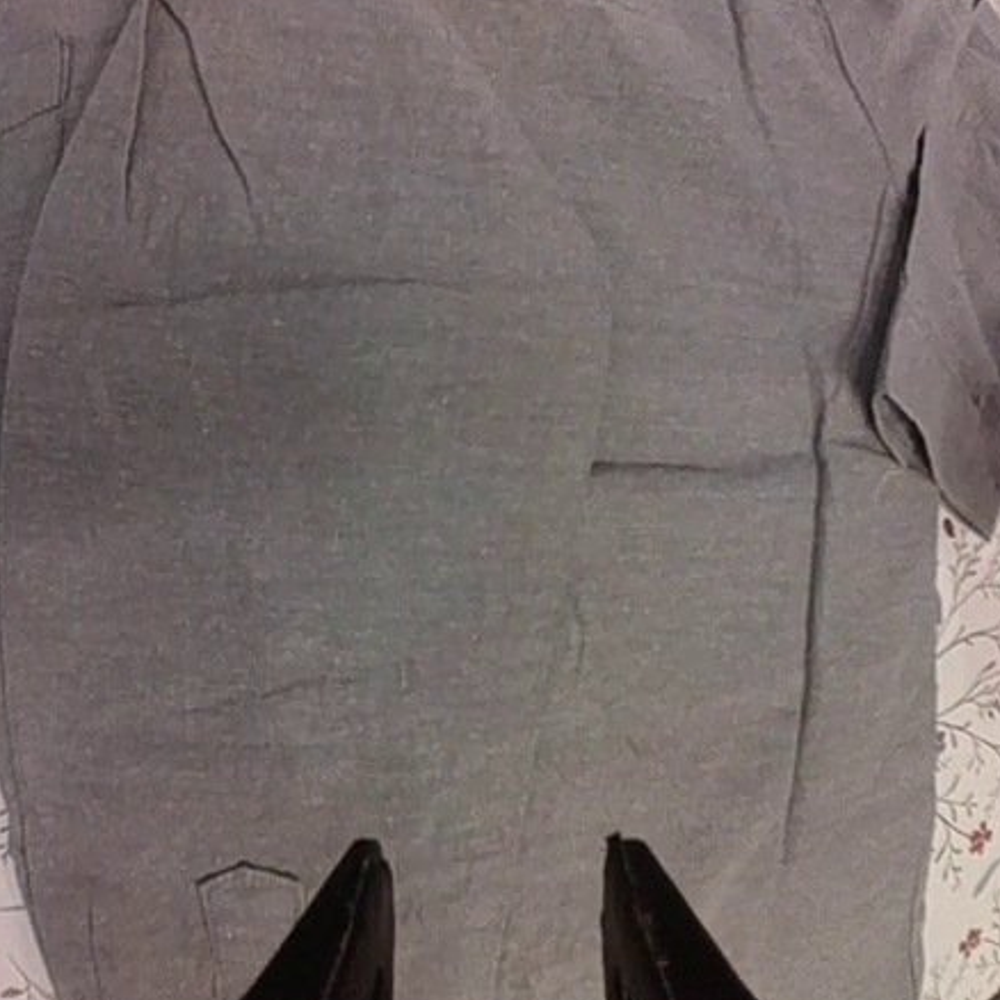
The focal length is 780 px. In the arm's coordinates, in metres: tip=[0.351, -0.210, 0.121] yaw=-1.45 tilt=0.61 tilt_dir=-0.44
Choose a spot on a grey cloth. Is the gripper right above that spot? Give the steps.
Grey cloth: pixel (448, 396)
Going straight down, the gripper lands at: (349, 693)
Offset right in the image ~ 0.027 m
Offset up in the image ~ 0.081 m
Image right, in the arm's axes = (cos(yaw), sin(yaw)) = (cos(-1.45), sin(-1.45)) = (0.121, -0.993)
Image up, in the arm's axes = (-sin(yaw), cos(yaw)) = (0.993, 0.121)
Move = offset right * image right + offset up * image up = 0.027 * (0.121, -0.993) + 0.081 * (0.993, 0.121) = (0.084, -0.017) m
Target = tip + move = (0.351, -0.210) + (0.084, -0.017) = (0.435, -0.227) m
Distance to move = sqrt(0.084**2 + (-0.017)**2) = 0.086 m
Lined up (within 0.02 m)? 0.086 >= 0.02, so no
